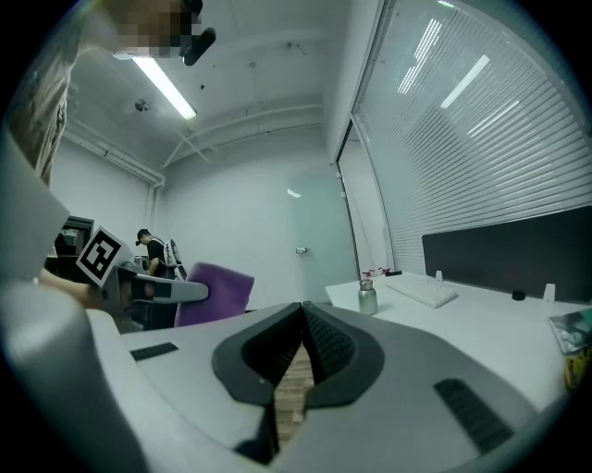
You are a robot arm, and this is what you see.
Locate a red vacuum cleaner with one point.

Red vacuum cleaner not visible

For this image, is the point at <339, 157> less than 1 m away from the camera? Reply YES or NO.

NO

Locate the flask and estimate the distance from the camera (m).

<367, 298>, 0.5 m

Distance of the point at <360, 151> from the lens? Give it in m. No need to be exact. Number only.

2.5

